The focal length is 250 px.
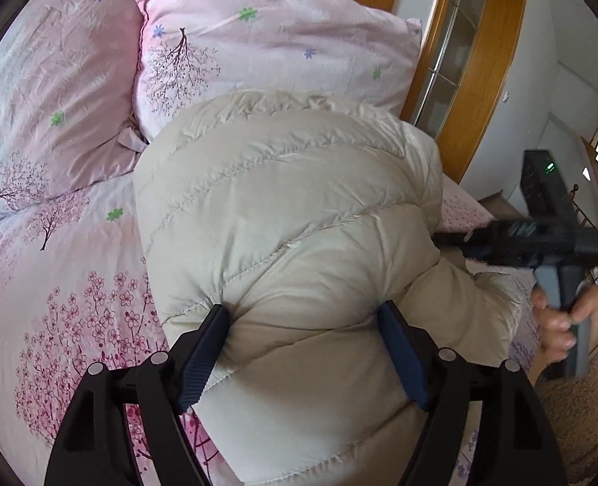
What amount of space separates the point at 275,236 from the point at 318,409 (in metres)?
0.075

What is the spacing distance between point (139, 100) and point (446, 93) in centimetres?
159.9

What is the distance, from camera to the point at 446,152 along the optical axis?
4.206ft

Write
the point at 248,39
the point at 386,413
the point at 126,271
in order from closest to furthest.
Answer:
the point at 386,413, the point at 126,271, the point at 248,39

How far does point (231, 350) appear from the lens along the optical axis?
100 mm

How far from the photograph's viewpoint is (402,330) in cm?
8.6

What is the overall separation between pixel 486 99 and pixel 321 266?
161.8 centimetres

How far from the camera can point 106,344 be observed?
0.437 ft

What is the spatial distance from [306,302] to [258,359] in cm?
3.2

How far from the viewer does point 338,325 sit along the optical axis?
102 millimetres

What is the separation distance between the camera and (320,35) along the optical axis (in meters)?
0.250

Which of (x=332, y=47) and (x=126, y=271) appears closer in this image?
(x=126, y=271)

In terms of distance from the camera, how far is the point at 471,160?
1.192 m

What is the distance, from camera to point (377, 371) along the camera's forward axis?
0.090 metres

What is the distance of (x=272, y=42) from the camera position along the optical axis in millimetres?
246

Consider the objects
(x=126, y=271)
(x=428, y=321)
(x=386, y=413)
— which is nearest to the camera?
(x=386, y=413)

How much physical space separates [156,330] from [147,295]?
0.033 m

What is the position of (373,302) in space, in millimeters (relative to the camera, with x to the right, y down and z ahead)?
(35, 28, 109)

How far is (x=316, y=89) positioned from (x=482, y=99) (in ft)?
4.527

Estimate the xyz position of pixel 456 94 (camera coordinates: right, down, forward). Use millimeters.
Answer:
(972, -931, 1093)

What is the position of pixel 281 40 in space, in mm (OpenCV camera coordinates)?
(-25, -270, 246)

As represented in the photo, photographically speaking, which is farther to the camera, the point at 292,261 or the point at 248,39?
the point at 248,39

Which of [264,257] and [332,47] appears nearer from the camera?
[264,257]
